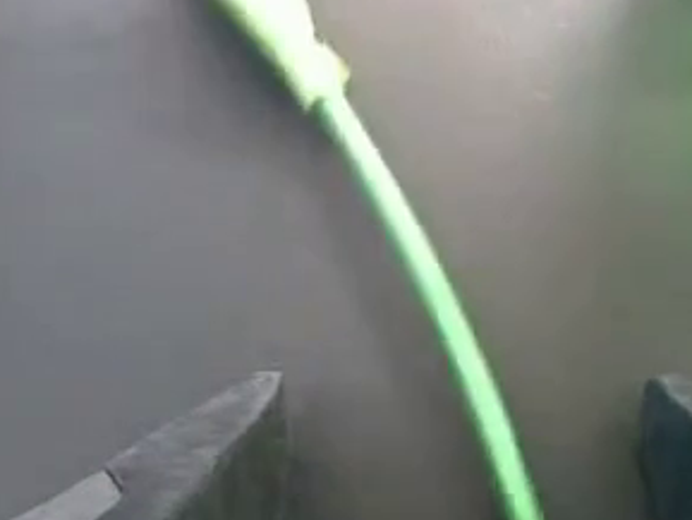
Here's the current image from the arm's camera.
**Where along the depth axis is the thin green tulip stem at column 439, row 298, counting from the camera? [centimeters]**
The camera is 11 cm from the thin green tulip stem at column 439, row 298.

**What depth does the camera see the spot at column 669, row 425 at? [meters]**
Somewhere near 0.09 m.

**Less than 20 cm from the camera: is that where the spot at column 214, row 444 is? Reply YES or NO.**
YES.

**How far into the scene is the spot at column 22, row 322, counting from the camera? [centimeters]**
The depth is 13 cm.

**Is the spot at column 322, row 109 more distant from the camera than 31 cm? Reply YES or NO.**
NO.

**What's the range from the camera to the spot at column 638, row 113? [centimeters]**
The spot at column 638, row 113 sits about 13 cm away.

